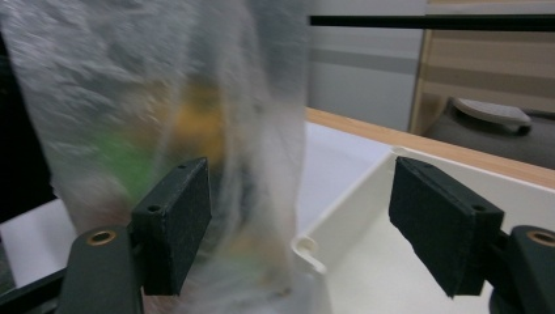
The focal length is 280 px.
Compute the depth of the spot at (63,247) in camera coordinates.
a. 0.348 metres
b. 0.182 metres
a
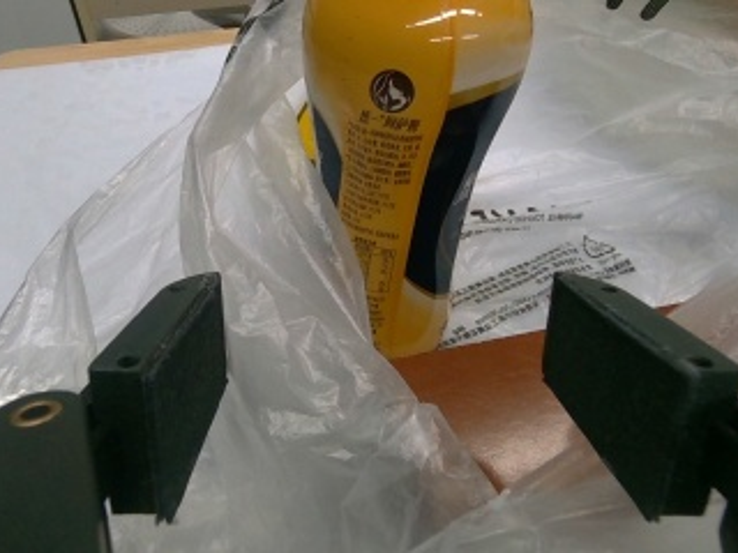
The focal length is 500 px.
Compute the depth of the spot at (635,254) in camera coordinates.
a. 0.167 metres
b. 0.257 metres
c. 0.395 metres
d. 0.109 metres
b
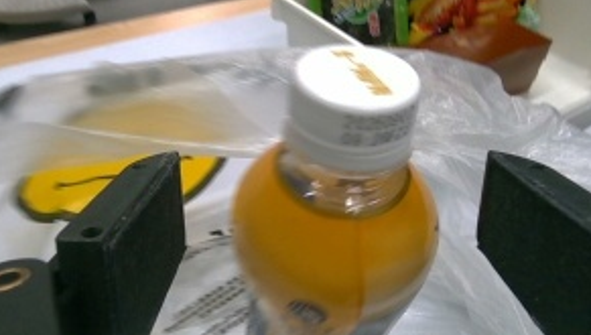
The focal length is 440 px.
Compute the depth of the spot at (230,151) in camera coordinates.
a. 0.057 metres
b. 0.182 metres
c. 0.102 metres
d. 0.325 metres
b
